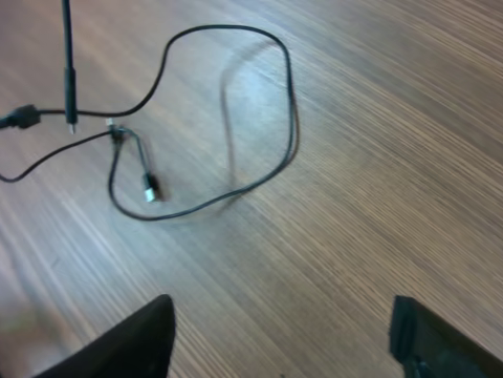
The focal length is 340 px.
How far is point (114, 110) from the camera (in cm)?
37.8
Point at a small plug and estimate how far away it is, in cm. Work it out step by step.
Pixel: (152, 189)
Edges: (150, 173), (153, 201)
Size in the image = √((153 − 150)² + (201 − 173)²) = 28 px
True size ≈ 3.1 cm
Depth = focal length × true size ÷ size in the image = 340 × 3.1 ÷ 28 = 37.6 cm
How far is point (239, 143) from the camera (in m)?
0.327
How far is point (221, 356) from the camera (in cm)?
31.2
